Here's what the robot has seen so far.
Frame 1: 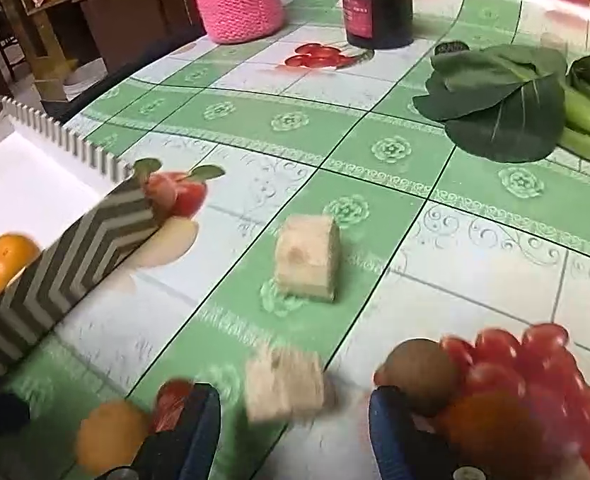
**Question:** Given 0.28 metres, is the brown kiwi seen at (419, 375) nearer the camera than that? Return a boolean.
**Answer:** true

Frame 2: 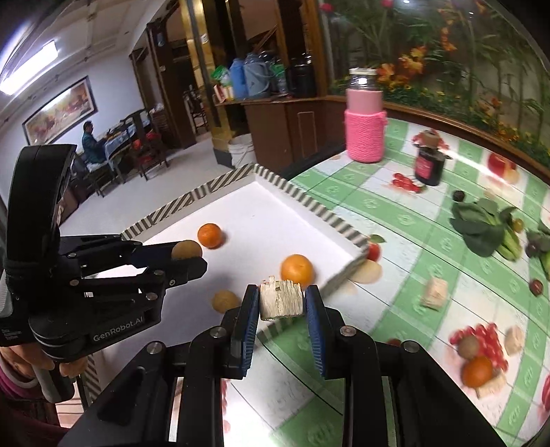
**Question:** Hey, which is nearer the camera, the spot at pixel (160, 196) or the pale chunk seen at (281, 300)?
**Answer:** the pale chunk seen at (281, 300)

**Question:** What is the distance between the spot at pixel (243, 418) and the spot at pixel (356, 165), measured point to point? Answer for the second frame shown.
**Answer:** 0.42 metres

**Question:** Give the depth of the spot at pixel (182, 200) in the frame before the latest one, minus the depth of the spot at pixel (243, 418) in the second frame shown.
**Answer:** 0.10 metres

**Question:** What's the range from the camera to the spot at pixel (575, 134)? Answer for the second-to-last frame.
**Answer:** 0.19 metres

